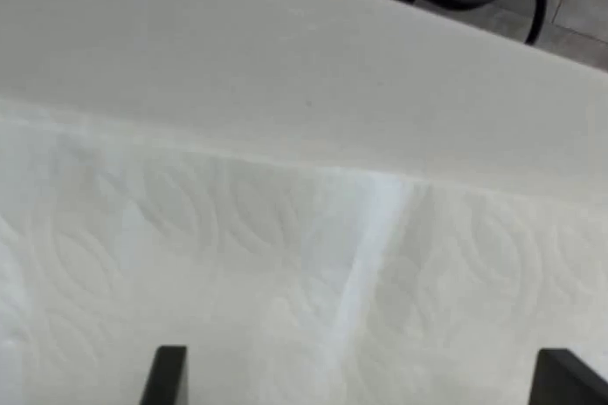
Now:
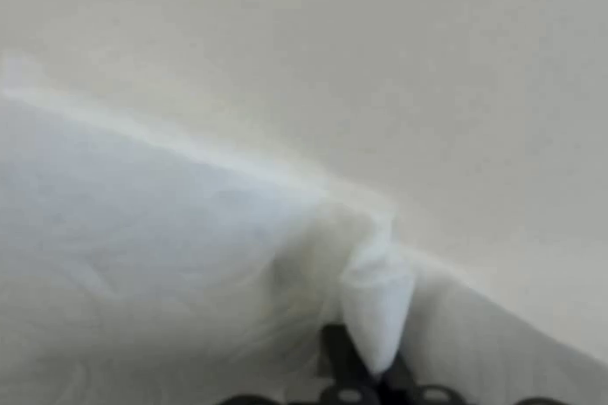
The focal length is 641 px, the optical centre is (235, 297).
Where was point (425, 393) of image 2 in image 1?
on the gripper
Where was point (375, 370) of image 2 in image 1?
on the gripper
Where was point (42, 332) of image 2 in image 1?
out of view
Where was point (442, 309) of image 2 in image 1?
out of view
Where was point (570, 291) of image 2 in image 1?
out of view
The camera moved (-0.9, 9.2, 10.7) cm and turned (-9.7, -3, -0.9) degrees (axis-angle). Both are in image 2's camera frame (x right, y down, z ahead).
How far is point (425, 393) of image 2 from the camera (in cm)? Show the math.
Same point in image 1: it moves with the camera, so can't triangulate
Depth ≈ 12.9 cm
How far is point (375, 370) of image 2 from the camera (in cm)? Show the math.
Same point in image 1: it moves with the camera, so can't triangulate
Depth ≈ 14.3 cm
